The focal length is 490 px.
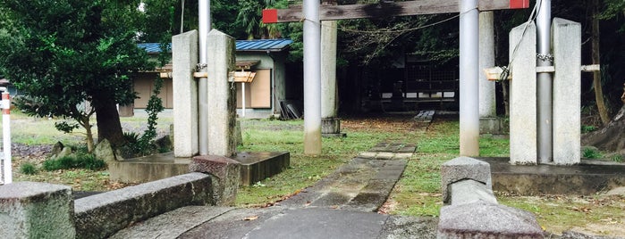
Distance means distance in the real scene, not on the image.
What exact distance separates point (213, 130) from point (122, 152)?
3.00 metres

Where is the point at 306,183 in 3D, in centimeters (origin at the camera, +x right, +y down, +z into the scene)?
(-9, 96, 734)

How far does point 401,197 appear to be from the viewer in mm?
6148

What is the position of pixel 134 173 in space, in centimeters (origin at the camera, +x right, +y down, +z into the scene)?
(-276, 84, 762)

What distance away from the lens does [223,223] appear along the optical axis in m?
3.87

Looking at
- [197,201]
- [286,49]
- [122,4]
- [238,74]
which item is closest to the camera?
[197,201]

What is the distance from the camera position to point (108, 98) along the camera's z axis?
941 cm

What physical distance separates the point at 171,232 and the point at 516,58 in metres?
5.35

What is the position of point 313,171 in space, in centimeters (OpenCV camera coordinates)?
(2, 90, 841)

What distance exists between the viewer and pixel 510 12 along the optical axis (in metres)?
16.2

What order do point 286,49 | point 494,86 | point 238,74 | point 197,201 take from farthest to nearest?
point 286,49 → point 494,86 → point 238,74 → point 197,201

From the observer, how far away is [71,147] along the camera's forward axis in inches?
403

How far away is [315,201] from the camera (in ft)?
18.9

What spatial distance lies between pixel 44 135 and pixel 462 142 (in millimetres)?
13216

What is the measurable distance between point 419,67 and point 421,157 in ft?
58.9

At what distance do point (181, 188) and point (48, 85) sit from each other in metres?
5.59

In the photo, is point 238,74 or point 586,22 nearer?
point 238,74

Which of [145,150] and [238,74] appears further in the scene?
[145,150]

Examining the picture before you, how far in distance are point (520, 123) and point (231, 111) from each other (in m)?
4.45

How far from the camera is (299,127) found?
734 inches

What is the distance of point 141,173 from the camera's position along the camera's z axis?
7566 millimetres

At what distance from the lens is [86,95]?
9.27m
